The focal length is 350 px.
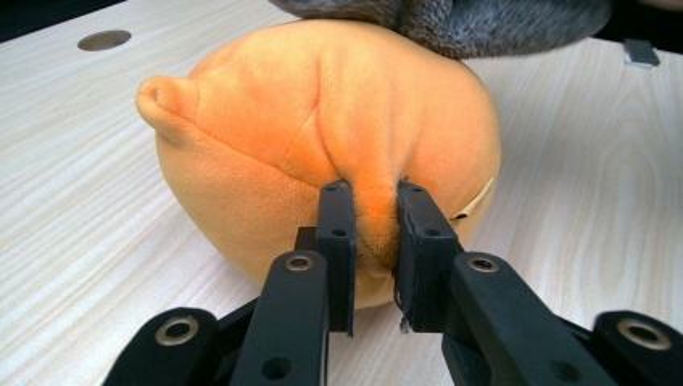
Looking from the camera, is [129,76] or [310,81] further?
[129,76]

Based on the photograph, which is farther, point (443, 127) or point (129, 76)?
point (129, 76)

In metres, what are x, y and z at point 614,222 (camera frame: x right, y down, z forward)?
(0.147, 0.016, 0.187)

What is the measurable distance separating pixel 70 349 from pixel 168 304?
4.0 cm

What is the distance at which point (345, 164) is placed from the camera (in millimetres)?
99

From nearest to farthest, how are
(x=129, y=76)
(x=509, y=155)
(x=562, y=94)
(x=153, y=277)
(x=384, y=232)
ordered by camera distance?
(x=384, y=232) → (x=153, y=277) → (x=509, y=155) → (x=562, y=94) → (x=129, y=76)

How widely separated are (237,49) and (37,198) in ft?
0.588

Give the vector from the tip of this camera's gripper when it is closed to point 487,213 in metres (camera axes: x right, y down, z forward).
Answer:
(0.071, 0.004, 0.079)

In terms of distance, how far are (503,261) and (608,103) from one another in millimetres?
270

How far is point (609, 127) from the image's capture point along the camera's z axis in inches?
9.59

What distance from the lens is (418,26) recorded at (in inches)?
5.47

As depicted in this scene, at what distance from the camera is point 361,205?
96 millimetres

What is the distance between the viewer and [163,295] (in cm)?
16.1

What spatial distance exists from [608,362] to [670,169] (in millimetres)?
232

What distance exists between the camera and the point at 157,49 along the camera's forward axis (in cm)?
33.6

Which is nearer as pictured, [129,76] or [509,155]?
[509,155]

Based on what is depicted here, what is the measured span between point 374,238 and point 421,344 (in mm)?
77

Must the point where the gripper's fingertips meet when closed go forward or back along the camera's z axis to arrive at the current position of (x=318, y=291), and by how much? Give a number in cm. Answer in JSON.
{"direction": "back", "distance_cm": 5.2}

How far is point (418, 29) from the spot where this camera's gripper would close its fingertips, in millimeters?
80

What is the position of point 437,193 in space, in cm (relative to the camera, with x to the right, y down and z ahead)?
(3.0, 0.0, 10.9)

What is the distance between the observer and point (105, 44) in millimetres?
346

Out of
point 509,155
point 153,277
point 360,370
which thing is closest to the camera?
point 360,370

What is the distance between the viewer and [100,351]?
0.474 ft

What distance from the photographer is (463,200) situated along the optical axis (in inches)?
4.60

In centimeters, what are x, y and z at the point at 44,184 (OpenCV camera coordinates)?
(-18.1, -0.5, 21.1)

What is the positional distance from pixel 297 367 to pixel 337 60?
8.6 cm

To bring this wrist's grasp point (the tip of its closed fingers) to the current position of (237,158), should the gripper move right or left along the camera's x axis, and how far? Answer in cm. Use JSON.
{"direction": "left", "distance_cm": 3.9}
